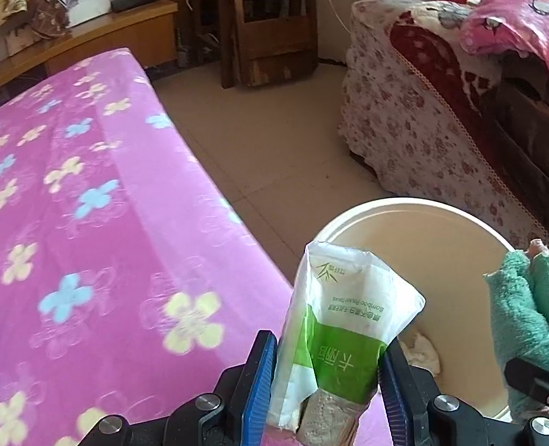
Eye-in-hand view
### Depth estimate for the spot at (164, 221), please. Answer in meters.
0.229 meters

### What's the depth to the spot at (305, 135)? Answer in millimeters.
1078 millimeters

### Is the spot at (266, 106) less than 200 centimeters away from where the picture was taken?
yes

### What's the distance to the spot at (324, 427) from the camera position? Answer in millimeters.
92 millimeters

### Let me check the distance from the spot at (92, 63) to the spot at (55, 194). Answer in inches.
15.4 inches

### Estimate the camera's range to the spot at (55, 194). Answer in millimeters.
258 millimeters

